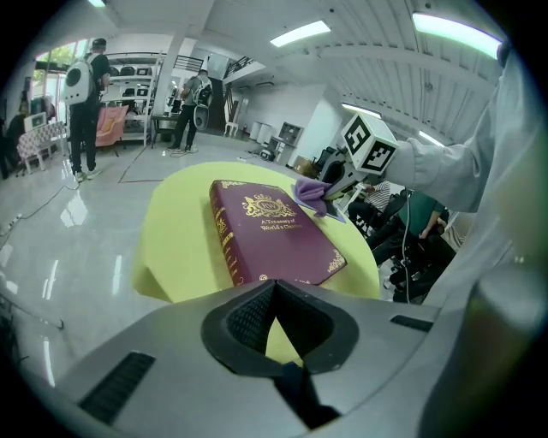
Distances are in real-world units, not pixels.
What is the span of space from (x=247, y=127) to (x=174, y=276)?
6164 millimetres

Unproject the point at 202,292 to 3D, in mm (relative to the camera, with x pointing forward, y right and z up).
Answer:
(120, -77, -85)

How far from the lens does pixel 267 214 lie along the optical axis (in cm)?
20.2

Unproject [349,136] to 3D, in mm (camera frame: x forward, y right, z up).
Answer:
(190, 138, 144)

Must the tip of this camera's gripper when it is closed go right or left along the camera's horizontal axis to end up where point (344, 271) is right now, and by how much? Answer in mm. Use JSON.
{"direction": "right", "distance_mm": 142}

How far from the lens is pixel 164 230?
0.511ft

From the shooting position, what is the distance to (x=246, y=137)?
4614 millimetres

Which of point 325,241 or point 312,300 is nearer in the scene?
point 312,300

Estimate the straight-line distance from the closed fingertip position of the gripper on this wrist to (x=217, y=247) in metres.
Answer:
0.108

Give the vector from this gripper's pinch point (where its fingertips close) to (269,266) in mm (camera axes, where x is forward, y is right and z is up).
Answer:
(19, -11, 1)

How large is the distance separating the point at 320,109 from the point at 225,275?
4.984 m

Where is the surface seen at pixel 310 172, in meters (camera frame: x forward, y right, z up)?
(4.310, 1.323, 1.540)

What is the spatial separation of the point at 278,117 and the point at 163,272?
5.388 metres

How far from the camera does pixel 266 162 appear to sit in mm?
3993

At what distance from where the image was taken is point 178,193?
22.5 centimetres

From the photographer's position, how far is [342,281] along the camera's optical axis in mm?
211

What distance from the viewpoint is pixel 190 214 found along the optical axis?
19.9cm

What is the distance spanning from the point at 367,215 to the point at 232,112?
551.3cm

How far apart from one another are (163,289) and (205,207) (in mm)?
156

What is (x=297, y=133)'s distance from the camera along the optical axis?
3.840 metres

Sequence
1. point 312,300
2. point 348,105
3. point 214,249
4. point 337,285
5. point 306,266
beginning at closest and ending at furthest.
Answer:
point 312,300
point 306,266
point 214,249
point 337,285
point 348,105

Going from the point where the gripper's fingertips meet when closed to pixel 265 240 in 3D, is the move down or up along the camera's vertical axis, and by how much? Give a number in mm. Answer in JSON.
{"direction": "up", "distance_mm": 23}

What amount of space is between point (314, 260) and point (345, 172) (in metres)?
0.196

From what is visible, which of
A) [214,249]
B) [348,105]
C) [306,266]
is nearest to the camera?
[306,266]

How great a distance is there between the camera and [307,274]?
0.452ft

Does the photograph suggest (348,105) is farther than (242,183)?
Yes

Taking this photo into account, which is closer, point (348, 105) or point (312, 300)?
point (312, 300)
